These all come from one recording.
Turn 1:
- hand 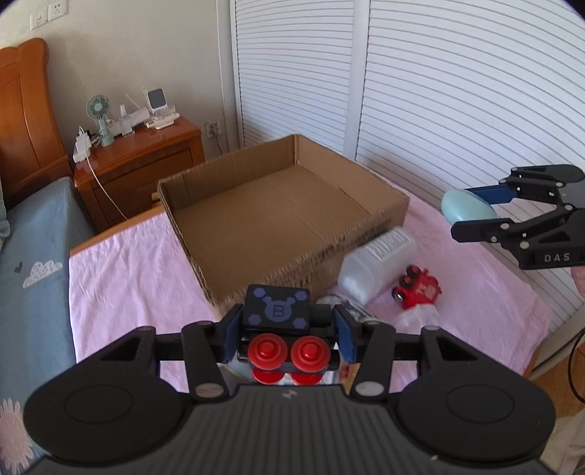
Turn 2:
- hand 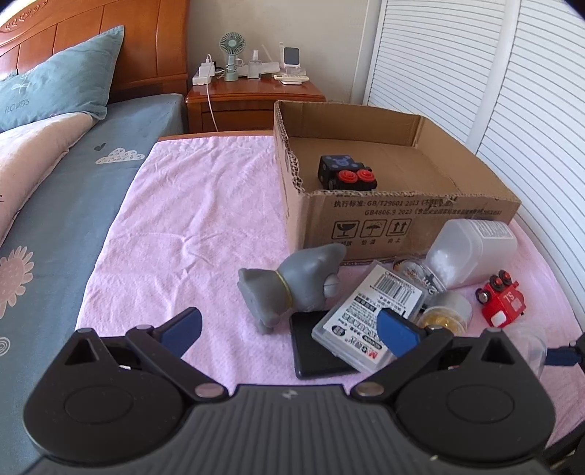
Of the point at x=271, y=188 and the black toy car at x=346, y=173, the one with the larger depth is the point at x=271, y=188.
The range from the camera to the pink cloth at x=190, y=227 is 25.9cm.
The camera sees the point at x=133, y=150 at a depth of 54.8cm.
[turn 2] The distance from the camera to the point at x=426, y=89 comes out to 75.8cm.
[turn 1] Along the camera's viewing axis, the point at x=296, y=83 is 84.9cm out.
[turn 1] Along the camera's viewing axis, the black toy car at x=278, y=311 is 13.0cm out.
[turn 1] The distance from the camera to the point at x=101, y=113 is 75.1cm.
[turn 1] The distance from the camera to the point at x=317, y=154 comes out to 42.4cm.
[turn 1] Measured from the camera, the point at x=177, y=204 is 39.6cm away.
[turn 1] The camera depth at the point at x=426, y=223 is 38.9cm.
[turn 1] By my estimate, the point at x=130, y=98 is 92.0cm from the camera.
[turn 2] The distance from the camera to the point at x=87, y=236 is 34.9cm.
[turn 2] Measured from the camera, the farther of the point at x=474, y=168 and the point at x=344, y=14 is the point at x=344, y=14.
